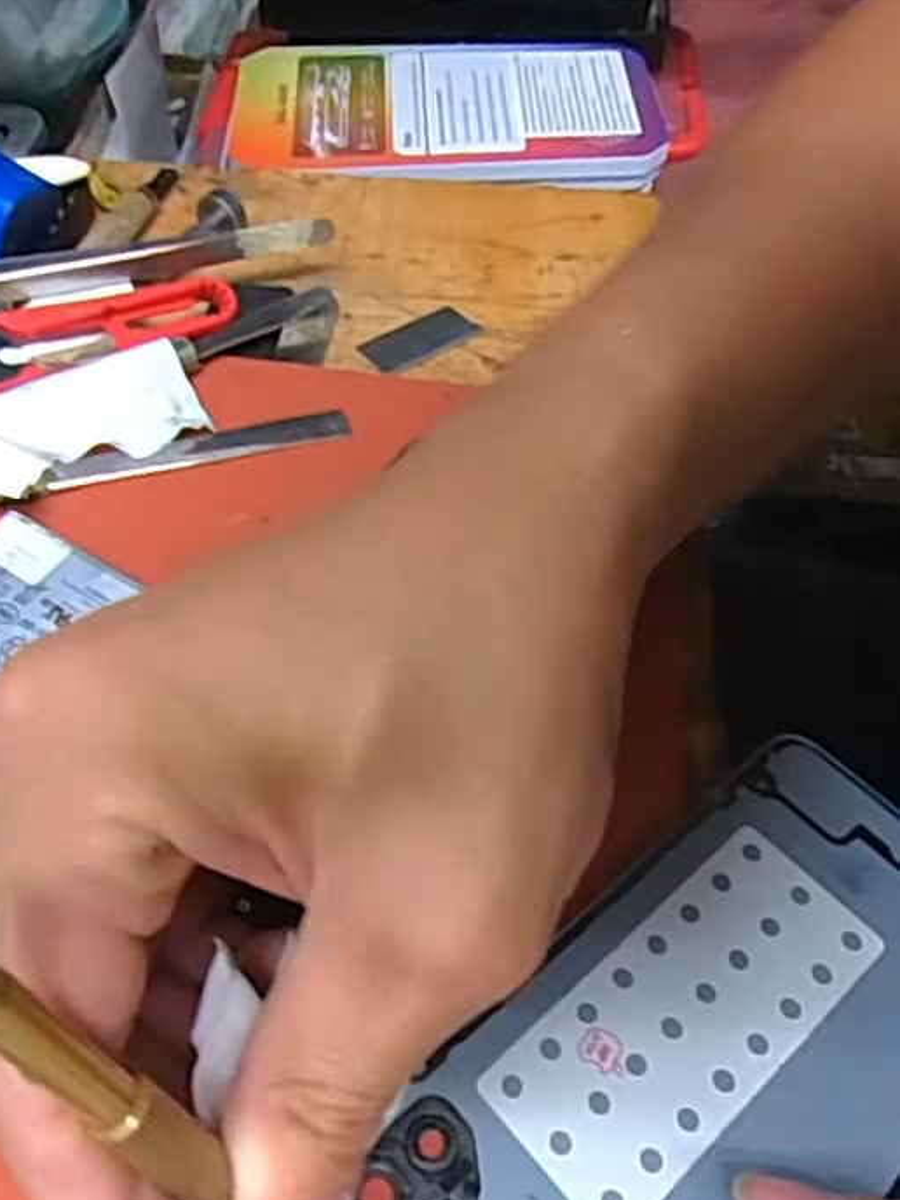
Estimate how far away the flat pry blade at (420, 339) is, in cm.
32.5
